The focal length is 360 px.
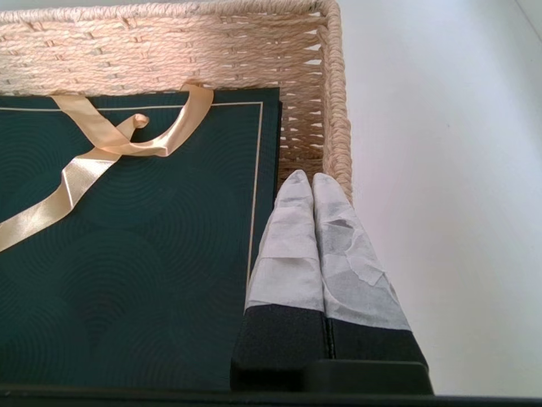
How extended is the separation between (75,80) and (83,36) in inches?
1.52

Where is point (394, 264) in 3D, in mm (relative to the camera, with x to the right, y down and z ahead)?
(81, 40, 237)

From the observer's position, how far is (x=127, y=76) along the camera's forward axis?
256 millimetres

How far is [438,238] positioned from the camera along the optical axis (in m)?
0.244

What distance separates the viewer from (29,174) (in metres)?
0.254

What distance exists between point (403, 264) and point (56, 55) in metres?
0.270

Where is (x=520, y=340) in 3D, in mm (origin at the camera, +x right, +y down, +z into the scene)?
(143, 79, 205)

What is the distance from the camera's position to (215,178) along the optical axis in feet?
0.765

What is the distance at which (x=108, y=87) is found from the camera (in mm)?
264

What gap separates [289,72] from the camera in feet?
0.758

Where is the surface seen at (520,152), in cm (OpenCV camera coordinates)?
(18.8, -3.8, 27.1)

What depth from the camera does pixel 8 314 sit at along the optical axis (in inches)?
8.59

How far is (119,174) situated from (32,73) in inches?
4.00

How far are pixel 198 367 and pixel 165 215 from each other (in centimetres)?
9.2

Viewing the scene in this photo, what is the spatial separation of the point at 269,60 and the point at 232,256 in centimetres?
12.4

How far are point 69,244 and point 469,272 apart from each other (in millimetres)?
255

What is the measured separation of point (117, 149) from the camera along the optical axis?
0.248m

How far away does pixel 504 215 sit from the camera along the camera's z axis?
0.811 ft
